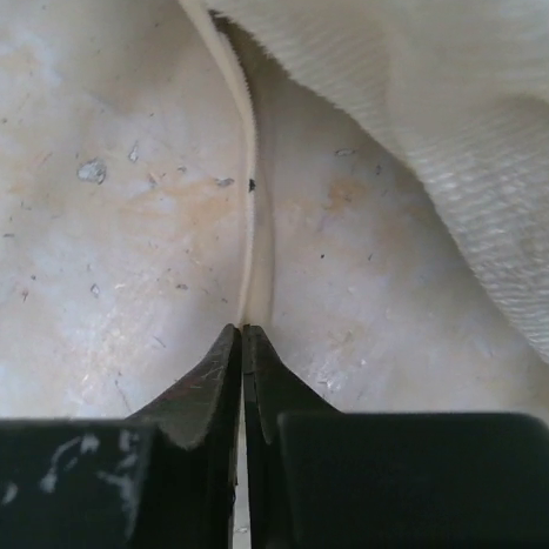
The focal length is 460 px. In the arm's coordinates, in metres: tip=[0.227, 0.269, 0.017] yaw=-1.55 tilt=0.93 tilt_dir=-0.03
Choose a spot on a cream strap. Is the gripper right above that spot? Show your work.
Cream strap: pixel (254, 299)
Going straight down, the gripper lands at: (243, 331)
Offset right in the image ≈ 0.003 m
Offset up in the image ≈ 0.011 m
Image right, in the arm's axes = (cos(yaw), sin(yaw)) = (cos(-1.55), sin(-1.55)) = (0.021, -1.000)
Image up, in the arm's axes = (-sin(yaw), cos(yaw)) = (1.000, 0.021)
Move = offset right × image right + offset up × image up = 0.003 × (0.021, -1.000) + 0.011 × (1.000, 0.021) = (0.011, -0.003) m
Target = tip + move = (0.227, 0.269) + (0.011, -0.003) = (0.238, 0.266) m
Distance to move = √(0.011² + (-0.003)²) = 0.011 m
Lined up (within 0.02 m)? 0.011 < 0.02, so yes
